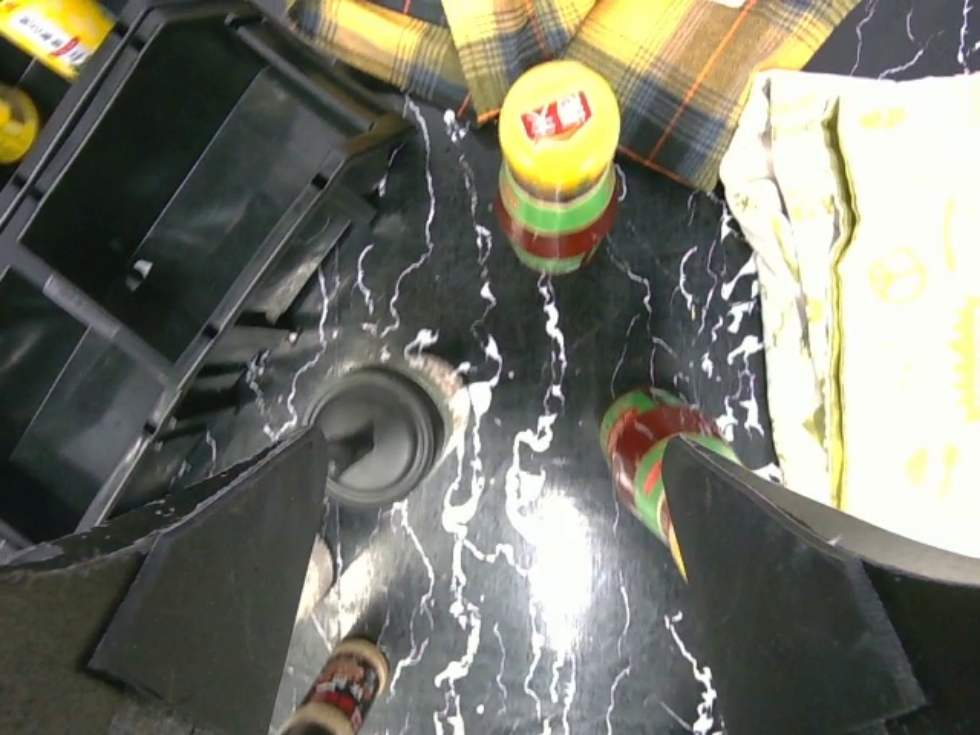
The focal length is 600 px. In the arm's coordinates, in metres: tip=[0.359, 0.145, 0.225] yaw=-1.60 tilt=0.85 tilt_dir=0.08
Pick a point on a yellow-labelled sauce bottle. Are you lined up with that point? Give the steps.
Yellow-labelled sauce bottle: pixel (58, 31)
Spot straight below the gripper: (534, 396)
Error right in the image ≈ -0.234 m
Error up in the image ≈ 0.188 m
Image right, in the arm's axes = (cos(yaw), sin(yaw)) = (cos(-1.60), sin(-1.60)) = (-0.029, -1.000)
Image up, in the arm's axes = (-sin(yaw), cos(yaw)) = (1.000, -0.029)
Move = error right × image right + error up × image up = -0.234 × (-0.029, -1.000) + 0.188 × (1.000, -0.029) = (0.195, 0.229) m
Target = tip + move = (0.359, 0.145) + (0.195, 0.229) = (0.554, 0.374) m
Distance to move = √(0.195² + 0.229²) = 0.301 m
Lined up (within 0.02 m)? 0.301 ≥ 0.02, so no
